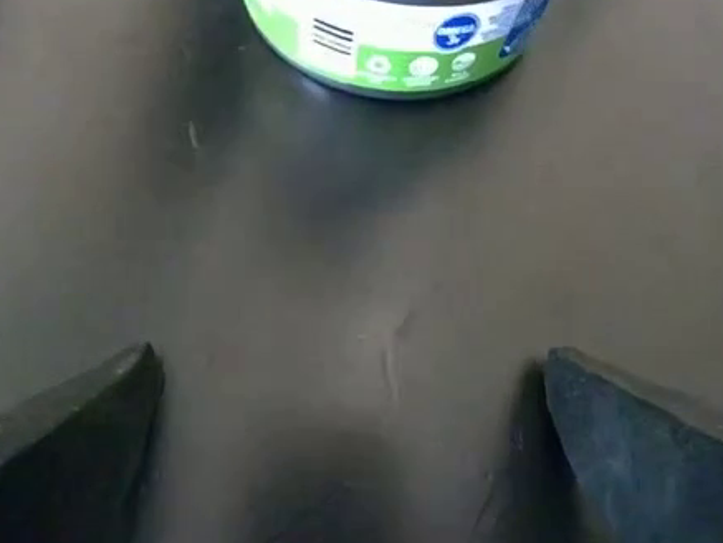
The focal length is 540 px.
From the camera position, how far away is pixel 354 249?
0.102 meters

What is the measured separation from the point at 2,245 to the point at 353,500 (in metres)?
0.080

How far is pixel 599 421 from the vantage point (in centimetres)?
8.0

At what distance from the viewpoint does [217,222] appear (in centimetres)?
10.1

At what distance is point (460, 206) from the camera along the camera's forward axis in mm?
106

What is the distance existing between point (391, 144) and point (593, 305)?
4.9 cm

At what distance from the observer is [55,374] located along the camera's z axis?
90mm

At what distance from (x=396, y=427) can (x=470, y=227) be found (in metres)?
0.040

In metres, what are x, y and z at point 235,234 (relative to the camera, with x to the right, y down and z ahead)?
(-0.024, -0.007, 0.100)

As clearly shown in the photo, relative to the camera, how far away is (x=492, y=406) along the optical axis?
96 millimetres

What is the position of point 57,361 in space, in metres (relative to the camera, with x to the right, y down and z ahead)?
(-0.055, 0.016, 0.091)

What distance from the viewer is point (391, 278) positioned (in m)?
0.101

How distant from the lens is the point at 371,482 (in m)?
0.090

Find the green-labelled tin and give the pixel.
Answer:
(397, 33)
